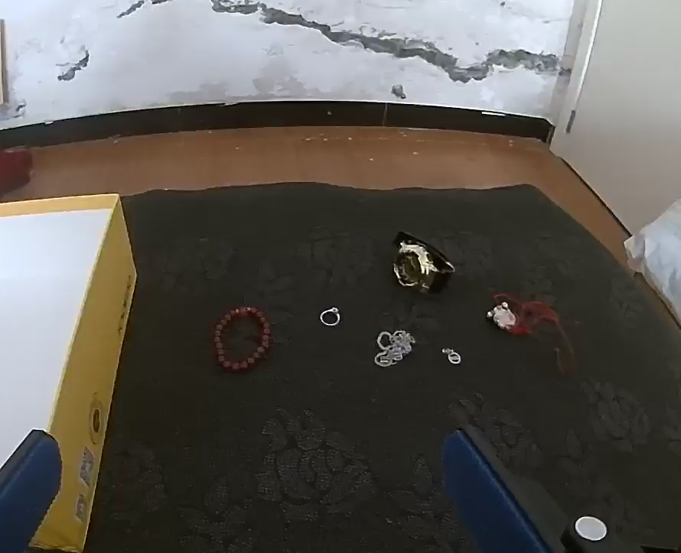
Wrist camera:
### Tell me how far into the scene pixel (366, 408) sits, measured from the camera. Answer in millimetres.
Its depth is about 402 millimetres.

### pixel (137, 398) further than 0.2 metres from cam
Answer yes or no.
yes

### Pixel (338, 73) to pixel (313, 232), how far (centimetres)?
It comes to 130.5 centimetres.

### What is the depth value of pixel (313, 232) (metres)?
Somewhere near 0.570 metres.

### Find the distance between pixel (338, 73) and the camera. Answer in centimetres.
Pixel (338, 73) sits about 166.2 centimetres away.

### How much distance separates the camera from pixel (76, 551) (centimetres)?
26.2 centimetres, roughly.

